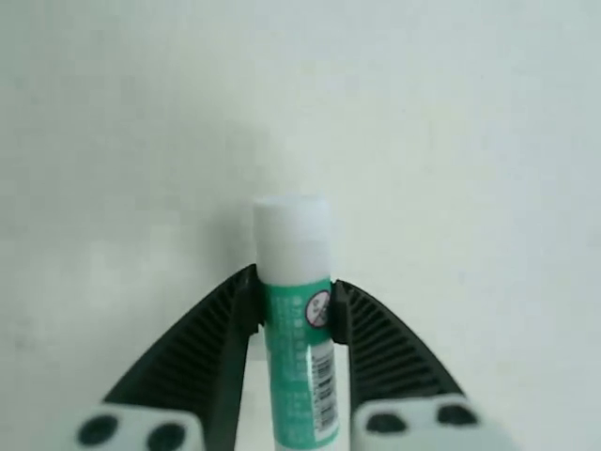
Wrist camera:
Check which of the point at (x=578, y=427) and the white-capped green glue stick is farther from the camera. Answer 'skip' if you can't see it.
It would be the point at (x=578, y=427).
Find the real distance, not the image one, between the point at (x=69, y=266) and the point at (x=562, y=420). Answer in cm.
Roughly 24.2 cm in a straight line.
